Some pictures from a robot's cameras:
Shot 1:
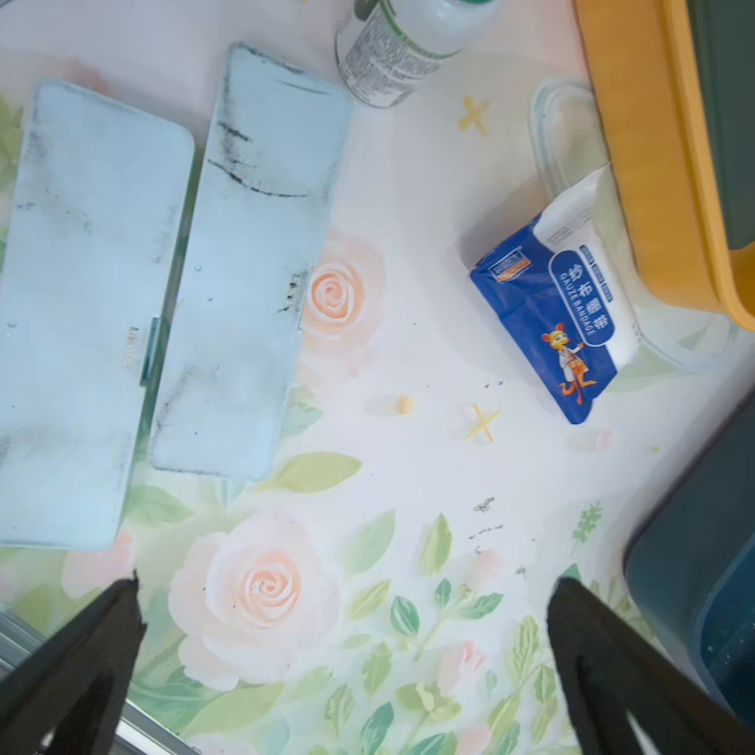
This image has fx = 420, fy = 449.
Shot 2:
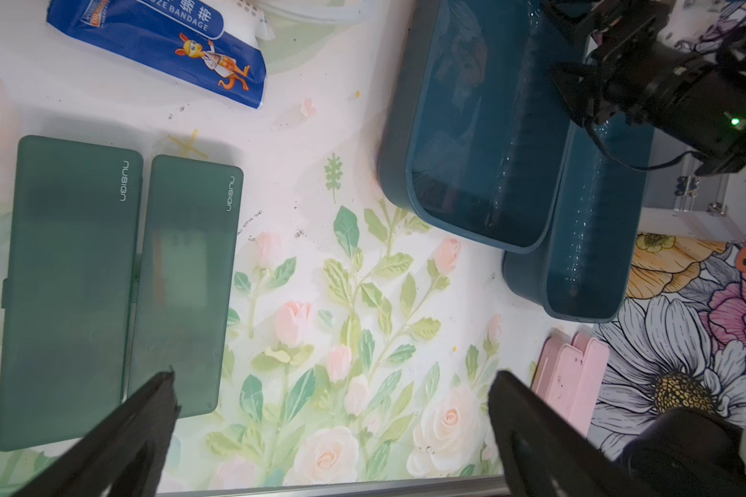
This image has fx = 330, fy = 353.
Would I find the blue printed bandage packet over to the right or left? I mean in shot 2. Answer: Left.
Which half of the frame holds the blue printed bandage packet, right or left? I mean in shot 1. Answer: Right.
